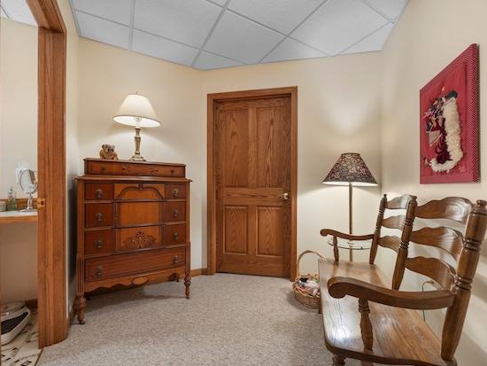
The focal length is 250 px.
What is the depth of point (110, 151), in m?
2.111
